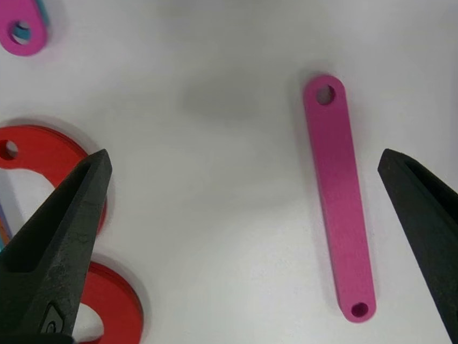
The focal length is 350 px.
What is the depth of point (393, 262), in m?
0.182
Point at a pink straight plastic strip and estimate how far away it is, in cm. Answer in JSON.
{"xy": [326, 115], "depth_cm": 15.6}
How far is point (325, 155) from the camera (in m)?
0.161
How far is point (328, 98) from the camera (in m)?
0.158
